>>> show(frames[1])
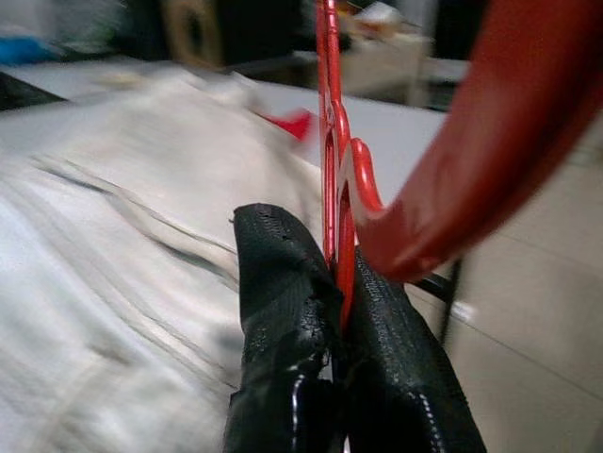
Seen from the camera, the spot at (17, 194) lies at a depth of 19.4 cm.
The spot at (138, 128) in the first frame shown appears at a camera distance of 27.9 cm.
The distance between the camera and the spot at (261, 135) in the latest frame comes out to 26.0 cm.
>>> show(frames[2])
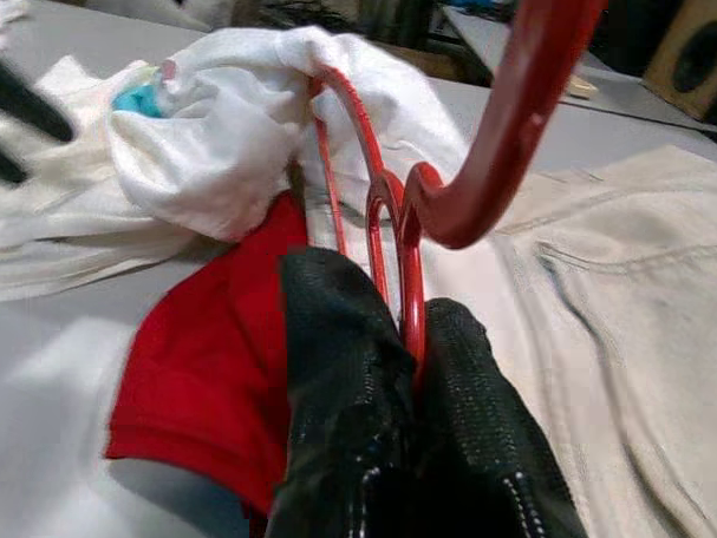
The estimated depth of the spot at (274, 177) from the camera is 25.4 cm.
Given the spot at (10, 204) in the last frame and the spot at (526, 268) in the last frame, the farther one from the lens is the spot at (10, 204) in the last frame.
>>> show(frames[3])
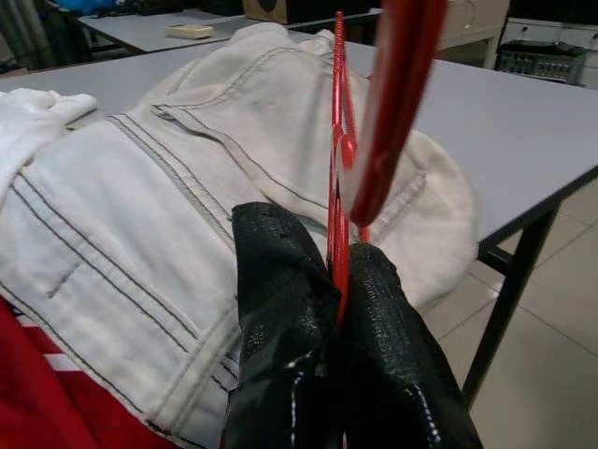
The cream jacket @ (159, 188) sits 16.6 cm from the camera.
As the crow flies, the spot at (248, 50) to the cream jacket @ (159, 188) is 16.6 cm.
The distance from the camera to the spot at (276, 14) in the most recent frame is 91.4 cm.
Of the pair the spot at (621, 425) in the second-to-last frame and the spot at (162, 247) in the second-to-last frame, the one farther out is the spot at (162, 247) in the second-to-last frame.
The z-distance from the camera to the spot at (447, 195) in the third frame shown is 21.2 cm.
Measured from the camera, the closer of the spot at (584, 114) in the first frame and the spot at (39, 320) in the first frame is the spot at (584, 114) in the first frame.
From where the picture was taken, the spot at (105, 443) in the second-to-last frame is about 19.3 cm away.
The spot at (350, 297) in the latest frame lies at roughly 7.2 cm from the camera.
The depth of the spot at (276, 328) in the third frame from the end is 6.1 cm.
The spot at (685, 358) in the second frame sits 20.5 cm from the camera.
